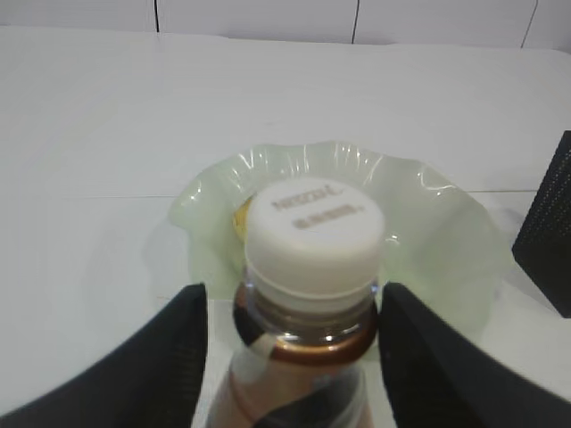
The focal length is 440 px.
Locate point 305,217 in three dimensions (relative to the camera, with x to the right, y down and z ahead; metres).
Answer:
(0.004, 0.004, 0.097)

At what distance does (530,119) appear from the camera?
0.62 m

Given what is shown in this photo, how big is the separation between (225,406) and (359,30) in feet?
2.99

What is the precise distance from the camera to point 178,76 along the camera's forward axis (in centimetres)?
66.3

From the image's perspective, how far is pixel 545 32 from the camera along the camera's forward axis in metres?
0.99

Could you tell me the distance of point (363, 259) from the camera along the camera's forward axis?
0.10 metres

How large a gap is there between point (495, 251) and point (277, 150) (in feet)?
0.59

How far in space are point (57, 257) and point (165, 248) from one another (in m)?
0.07

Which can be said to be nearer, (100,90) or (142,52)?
(100,90)

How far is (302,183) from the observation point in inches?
4.32

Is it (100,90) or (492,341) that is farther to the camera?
(100,90)

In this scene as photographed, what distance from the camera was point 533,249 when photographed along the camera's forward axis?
335 mm

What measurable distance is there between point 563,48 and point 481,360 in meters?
1.17

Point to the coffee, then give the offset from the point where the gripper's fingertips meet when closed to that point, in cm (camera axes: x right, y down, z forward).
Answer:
[313, 241], offset (0.3, -2.3, -2.9)

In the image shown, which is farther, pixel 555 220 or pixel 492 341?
pixel 555 220

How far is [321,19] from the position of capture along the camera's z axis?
2.940 ft

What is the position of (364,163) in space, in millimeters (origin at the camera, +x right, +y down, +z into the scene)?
(66, -31, 373)

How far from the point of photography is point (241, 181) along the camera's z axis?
0.34 meters
